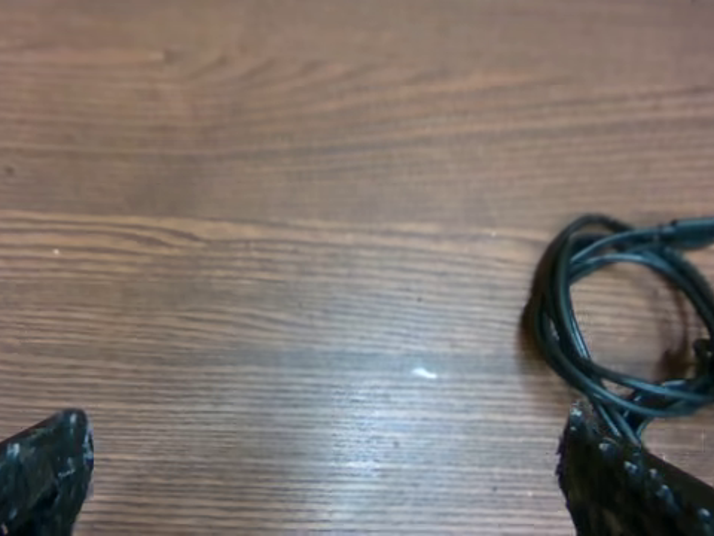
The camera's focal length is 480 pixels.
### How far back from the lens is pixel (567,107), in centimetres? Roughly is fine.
32 cm.

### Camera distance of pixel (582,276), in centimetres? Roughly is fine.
26 cm.

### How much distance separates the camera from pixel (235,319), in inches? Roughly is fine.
9 in.

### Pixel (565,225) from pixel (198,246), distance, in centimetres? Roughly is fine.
20 cm.

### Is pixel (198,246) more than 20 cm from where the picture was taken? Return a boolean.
True

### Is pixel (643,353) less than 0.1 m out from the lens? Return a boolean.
False

